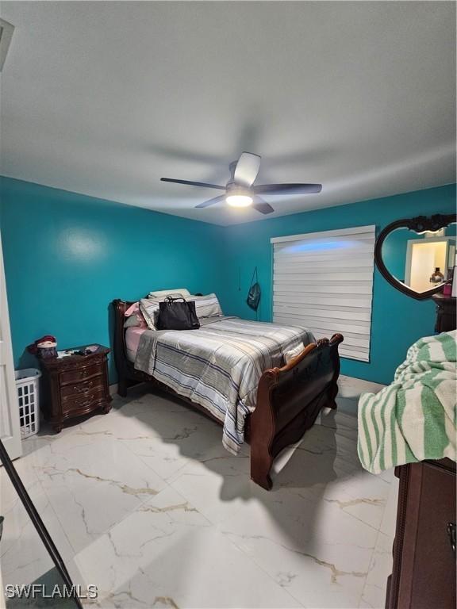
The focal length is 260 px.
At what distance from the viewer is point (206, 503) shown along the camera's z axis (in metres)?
1.65

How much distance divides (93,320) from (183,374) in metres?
1.40

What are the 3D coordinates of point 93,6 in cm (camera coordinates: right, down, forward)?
(-47, -104, 90)

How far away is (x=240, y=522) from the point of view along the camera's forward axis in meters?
1.52

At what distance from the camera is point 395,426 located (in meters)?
0.65

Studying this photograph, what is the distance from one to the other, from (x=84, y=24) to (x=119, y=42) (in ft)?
0.41

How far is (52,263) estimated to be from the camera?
2.67 meters

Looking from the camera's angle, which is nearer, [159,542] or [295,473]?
[159,542]

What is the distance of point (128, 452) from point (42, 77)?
2.49 m

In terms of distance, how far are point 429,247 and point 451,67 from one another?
213 centimetres

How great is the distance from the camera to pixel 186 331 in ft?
9.52

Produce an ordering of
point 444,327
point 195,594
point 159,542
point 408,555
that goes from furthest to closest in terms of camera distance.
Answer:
point 444,327 > point 159,542 > point 195,594 > point 408,555

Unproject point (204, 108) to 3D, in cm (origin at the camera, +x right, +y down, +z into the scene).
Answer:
(-13, -109, 142)

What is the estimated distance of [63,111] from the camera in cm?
145

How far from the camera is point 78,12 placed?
36.2 inches

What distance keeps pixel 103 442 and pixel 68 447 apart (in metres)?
0.27

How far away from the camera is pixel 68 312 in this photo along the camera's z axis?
2820 mm

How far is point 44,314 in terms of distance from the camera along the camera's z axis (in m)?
2.65

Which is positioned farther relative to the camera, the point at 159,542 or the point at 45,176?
the point at 45,176

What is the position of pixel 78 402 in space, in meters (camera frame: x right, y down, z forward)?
(-1.48, 0.97, 2.54)

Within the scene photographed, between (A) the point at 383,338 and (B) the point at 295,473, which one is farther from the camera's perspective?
(A) the point at 383,338

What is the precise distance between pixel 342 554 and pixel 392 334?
2.44 meters

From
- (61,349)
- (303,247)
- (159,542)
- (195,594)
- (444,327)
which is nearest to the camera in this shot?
(195,594)
